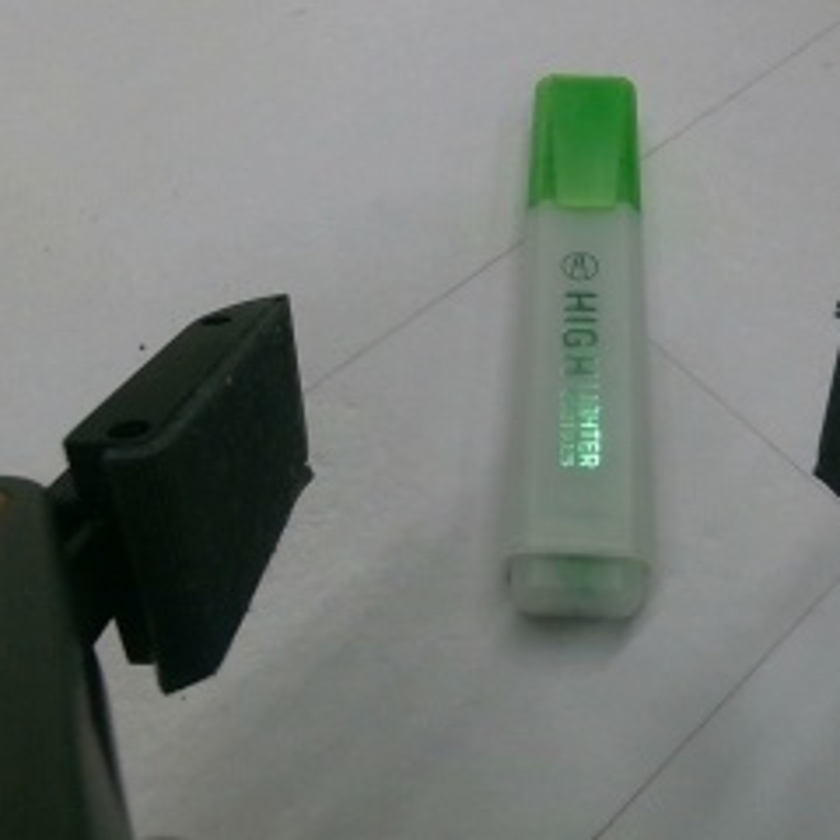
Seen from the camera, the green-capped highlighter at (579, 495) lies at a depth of 5.0 inches.
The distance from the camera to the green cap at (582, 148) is 6.4 inches.
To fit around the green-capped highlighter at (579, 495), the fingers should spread 0.9 inches.
